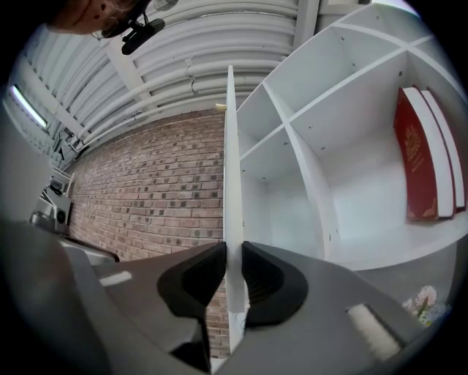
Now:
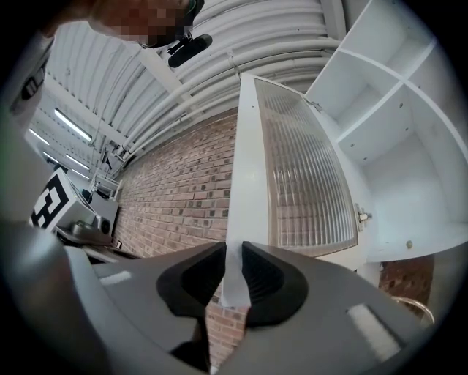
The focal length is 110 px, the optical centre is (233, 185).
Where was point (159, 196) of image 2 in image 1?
[110, 194]
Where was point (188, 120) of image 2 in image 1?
[143, 117]
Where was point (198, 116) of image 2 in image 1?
[153, 115]
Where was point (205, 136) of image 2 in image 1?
[154, 139]
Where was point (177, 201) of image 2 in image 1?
[124, 200]
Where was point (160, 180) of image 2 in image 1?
[111, 178]
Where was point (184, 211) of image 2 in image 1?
[130, 209]
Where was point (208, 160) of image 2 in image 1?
[153, 163]
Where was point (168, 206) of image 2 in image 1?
[117, 205]
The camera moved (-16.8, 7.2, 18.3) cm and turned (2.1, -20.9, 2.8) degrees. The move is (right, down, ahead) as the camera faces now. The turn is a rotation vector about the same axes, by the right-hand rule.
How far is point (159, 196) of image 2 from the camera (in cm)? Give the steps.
Match in image 1: (110, 194)
Lens distortion: too large to triangulate
Depth by eye: about 94.3 cm
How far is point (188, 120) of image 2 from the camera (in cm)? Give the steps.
Match in image 1: (143, 117)
Lens distortion: too large to triangulate
Depth by eye: about 126.0 cm
